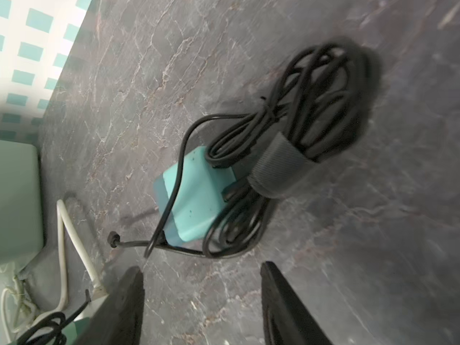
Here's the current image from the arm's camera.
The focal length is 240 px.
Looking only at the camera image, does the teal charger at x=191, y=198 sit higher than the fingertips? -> Yes.
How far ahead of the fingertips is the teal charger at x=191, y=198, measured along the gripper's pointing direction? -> 45 millimeters.
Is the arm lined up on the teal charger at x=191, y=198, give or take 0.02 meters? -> Yes.
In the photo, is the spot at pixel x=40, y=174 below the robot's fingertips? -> No.
